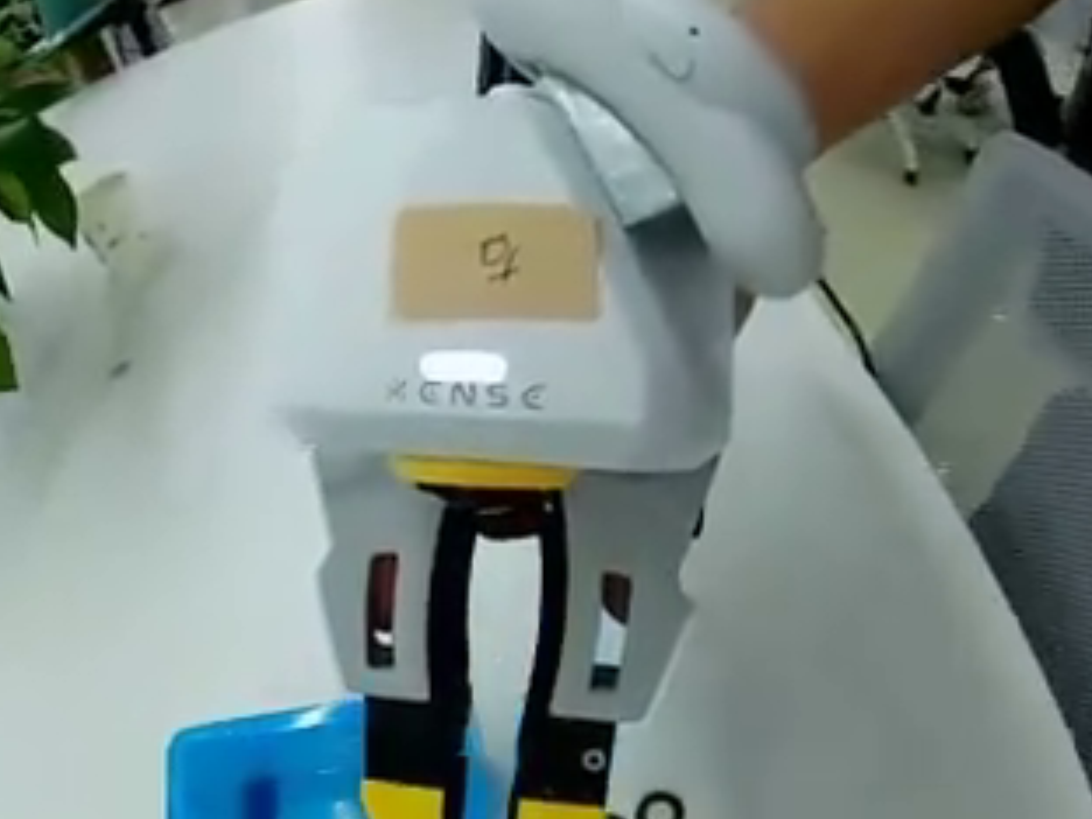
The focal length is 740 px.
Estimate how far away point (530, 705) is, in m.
0.163
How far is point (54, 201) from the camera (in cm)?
45.0
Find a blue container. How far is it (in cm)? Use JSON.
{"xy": [267, 792], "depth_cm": 29.7}
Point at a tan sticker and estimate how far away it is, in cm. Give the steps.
Position in the image: (516, 260)
Opposite edges: (393, 262), (596, 262)
Apparent size = 596 − 393 = 203 px
Real size ≈ 2.5 cm
Depth = focal length × real size ÷ apparent size = 740 × 2.5 ÷ 203 = 9.1 cm
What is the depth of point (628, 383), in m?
0.085
